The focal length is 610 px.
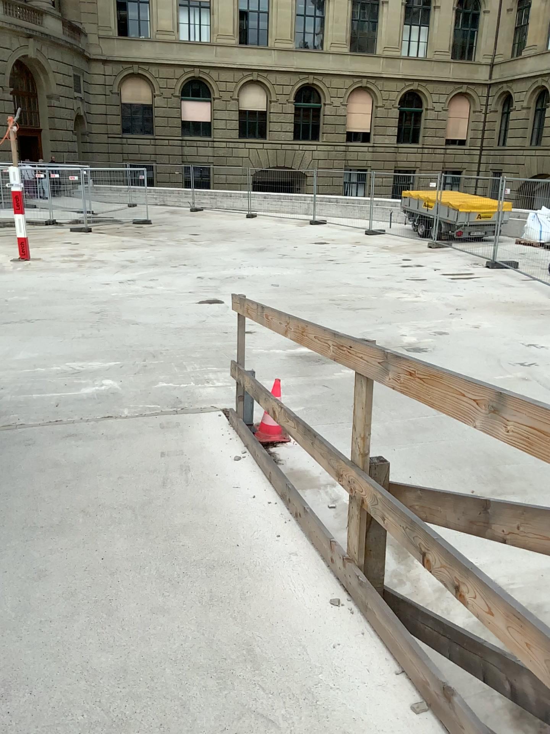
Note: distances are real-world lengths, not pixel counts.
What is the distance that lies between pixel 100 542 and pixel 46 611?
57cm

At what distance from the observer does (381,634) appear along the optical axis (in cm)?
219

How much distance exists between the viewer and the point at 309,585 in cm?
263

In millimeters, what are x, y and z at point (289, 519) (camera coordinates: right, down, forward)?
(70, 816, 3236)

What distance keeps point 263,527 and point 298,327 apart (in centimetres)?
105

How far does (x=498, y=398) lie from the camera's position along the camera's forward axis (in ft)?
5.01

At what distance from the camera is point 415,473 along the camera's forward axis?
4.47m

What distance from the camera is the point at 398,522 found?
2049mm

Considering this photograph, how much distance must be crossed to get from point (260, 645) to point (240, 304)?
2.27 meters

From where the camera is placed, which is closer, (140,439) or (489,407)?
(489,407)

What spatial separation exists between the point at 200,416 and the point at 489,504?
338 cm

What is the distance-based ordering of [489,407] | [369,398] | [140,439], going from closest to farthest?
1. [489,407]
2. [369,398]
3. [140,439]

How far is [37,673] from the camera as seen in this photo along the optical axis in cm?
211

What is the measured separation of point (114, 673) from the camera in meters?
2.10

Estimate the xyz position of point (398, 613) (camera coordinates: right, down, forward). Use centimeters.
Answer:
(45, 92, 226)

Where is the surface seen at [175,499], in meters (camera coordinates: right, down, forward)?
(-0.58, 0.77, 3.50)

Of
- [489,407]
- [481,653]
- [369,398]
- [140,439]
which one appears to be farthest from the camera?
[140,439]

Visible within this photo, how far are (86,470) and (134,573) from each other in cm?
137

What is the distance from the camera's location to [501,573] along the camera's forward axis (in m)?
3.47

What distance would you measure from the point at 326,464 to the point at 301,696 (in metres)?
0.91

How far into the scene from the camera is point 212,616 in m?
2.42

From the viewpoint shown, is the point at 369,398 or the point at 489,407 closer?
the point at 489,407
